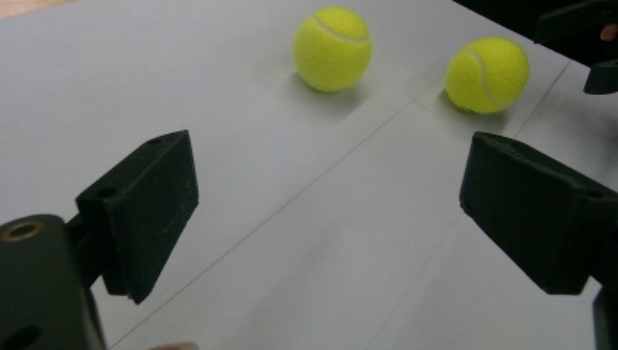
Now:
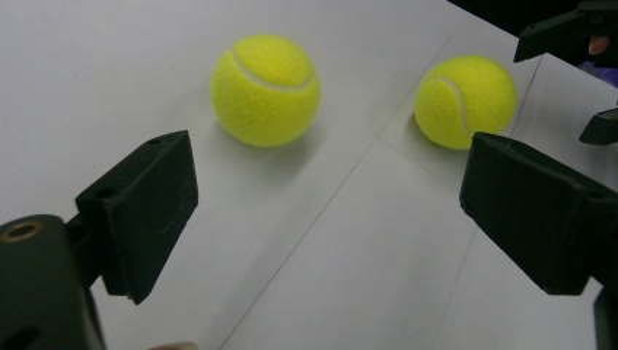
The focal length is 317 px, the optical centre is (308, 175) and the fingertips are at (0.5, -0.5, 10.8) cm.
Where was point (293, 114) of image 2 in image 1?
[352, 59]
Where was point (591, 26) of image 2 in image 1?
[602, 16]
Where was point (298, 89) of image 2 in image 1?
[357, 42]
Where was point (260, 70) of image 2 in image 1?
[332, 25]
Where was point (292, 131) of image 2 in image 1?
[349, 73]
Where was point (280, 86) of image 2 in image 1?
[345, 37]
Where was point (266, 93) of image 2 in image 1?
[334, 40]
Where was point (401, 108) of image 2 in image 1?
[435, 84]
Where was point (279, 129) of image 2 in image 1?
[340, 69]
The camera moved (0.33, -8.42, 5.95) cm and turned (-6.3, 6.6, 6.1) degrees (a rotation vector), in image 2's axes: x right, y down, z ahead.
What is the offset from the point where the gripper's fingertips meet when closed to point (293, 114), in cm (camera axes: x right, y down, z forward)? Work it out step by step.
Match in image 1: (352, 59)
Lens distortion: small
Corrected for the turn = (352, 59) rotated by (6.3, -6.6, -6.1) degrees = (302, 16)
Parallax in y = 16 - 114 = -98 px
Pixels from centre = 16 - 175 = -159 px
Depth = (focal length * move down - pixels from centre * move ahead) / parallax = (317 * (-8.42) - (-159) * 5.95) / (-98) = (-2669.14 - (-946.05)) / (-98) = -1723.09 / (-98) = 17.6 cm
Right of the camera = (x - centre x) * depth / focal length = (293 - 308) * 17.6 / 317 = -0.8 cm
Down from the camera = (y - centre y) * depth / focal length = (114 - 175) * 17.6 / 317 = -3.4 cm
Offset = (right, down, depth) - fingertips = (-0.8, -3.4, 17.6) - (0.5, -0.5, 10.8) = (-1.3, -2.9, 6.8) cm
Is that point where the fingertips would close? no
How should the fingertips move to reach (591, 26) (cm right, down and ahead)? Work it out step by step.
Match in image 1: (602, 16)
Lens distortion: small
Corrected for the turn = (602, 16) rotated by (6.3, -6.6, -6.1) degrees = (537, -41)
Parallax in y = -41 - 26 = -67 px
Pixels from centre = -41 - 175 = -216 px
Depth = (focal length * move down - pixels from centre * move ahead) / parallax = (317 * (-8.42) - (-216) * 5.95) / (-67) = (-2669.14 - (-1285.2)) / (-67) = -1383.94 / (-67) = 20.7 cm
Right of the camera = (x - centre x) * depth / focal length = (591 - 308) * 20.7 / 317 = 18.5 cm
Down from the camera = (y - centre y) * depth / focal length = (26 - 175) * 20.7 / 317 = -9.7 cm
Offset = (right, down, depth) - fingertips = (18.5, -9.7, 20.7) - (0.5, -0.5, 10.8) = (18.0, -9.2, 9.9) cm
Is that point where the fingertips would close? no
